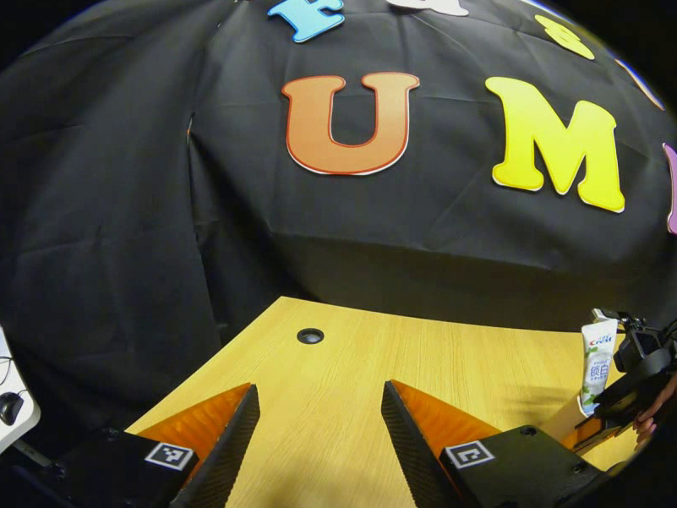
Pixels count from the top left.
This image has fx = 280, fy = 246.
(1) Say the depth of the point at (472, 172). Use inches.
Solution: Approx. 18.3 inches
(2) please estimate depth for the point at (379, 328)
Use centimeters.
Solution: Approx. 52.8 centimeters
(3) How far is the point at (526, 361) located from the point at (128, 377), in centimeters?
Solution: Approx. 93.8 centimeters
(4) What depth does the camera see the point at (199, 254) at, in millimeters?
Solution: Approx. 585 millimeters
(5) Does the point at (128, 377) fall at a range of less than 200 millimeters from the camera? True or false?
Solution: False
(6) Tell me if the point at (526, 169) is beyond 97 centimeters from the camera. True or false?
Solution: False
